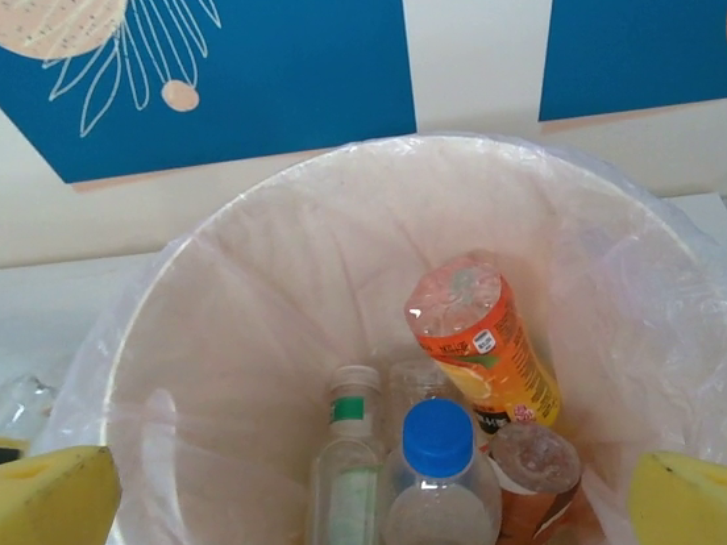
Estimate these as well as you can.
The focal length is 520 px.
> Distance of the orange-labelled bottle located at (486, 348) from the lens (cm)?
29.0
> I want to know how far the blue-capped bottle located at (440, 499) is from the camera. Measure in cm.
22.7
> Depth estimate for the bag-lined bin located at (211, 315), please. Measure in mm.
307
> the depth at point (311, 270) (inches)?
14.4
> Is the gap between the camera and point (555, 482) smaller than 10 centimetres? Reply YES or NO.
NO
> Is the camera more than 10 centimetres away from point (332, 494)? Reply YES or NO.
YES
